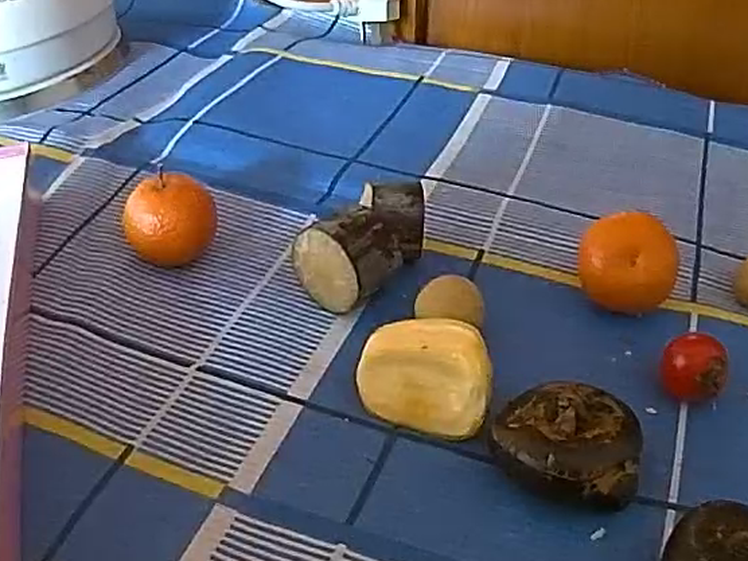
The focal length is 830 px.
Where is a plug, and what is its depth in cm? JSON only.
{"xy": [376, 10], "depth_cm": 52.9}
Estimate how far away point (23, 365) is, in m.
0.278
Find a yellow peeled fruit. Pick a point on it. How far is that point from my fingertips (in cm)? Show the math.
Where the fingertips would meet: pixel (448, 551), depth ≈ 12.9 cm
Yellow peeled fruit: pixel (425, 378), depth ≈ 27.4 cm
Forward = object depth - fingertip depth = 27.4 - 12.9 = 14.5 cm
Right of the fingertips ≈ -0.6 cm
Down from the fingertips ≈ -1.8 cm
Total distance = sqrt(forward^2 + right^2 + down^2) = sqrt(14.5^2 + (-0.6)^2 + (-1.8)^2) = 14.6 cm
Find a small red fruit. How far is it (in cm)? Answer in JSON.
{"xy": [692, 363], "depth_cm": 29.0}
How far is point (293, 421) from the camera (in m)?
0.278
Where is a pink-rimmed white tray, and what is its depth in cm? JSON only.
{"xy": [15, 326], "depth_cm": 27.1}
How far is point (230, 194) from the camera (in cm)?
37.9
